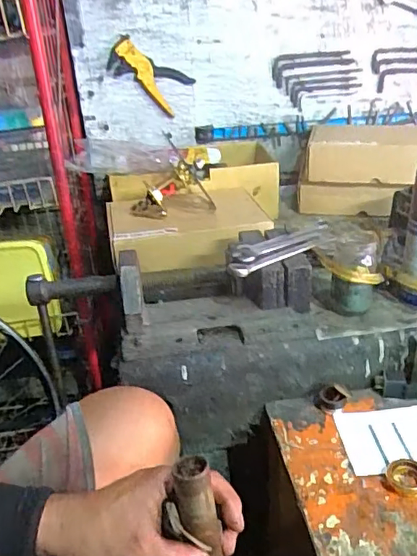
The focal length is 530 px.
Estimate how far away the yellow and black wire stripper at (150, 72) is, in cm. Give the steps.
Endpoints: (118, 38), (192, 86)
Actual size ~ 18.2 cm
Apparent size = sqrt((192 - 118)**2 + (86 - 38)**2) = 88 px
Distance = focal length * actual size / apparent size = 530 * 18.2 / 88 = 109.6 cm
